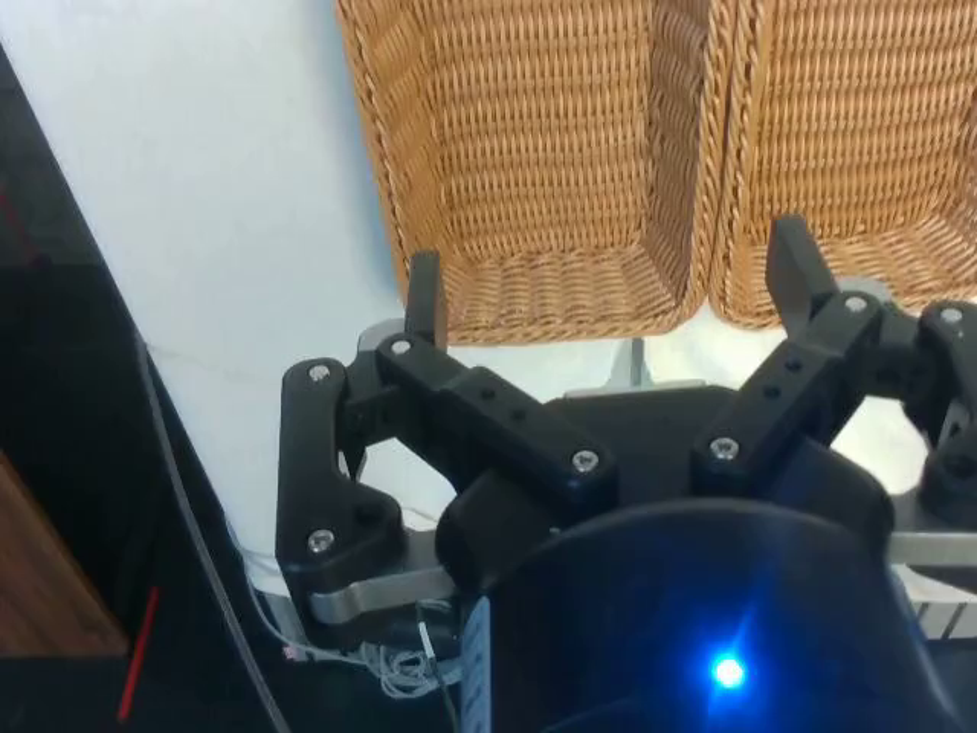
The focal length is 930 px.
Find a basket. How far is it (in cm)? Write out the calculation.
Pixel: (544, 133)
Edge pixels: (376, 171), (721, 171)
Span in the image = 721 − 376 = 345 px
Actual span ≈ 19.7 cm
Depth = focal length × actual span ÷ span in the image = 930 × 19.7 ÷ 345 = 53.1 cm
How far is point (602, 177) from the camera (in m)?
0.599
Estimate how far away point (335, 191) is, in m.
0.617
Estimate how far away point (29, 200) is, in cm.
161.4
